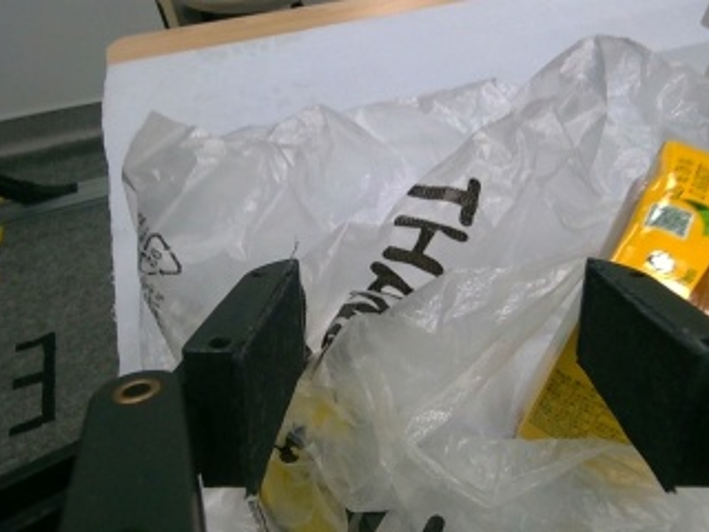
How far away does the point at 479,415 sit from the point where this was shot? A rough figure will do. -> About 18 cm
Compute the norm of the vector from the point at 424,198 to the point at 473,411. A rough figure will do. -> About 8 cm
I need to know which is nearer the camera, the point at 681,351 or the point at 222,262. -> The point at 681,351
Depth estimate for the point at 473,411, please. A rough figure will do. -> About 18 cm
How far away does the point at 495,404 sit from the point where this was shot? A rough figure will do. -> About 19 cm
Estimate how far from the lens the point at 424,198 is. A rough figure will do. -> About 17 cm
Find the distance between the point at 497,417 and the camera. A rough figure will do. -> About 18 cm
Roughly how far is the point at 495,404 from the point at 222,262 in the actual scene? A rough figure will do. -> About 12 cm
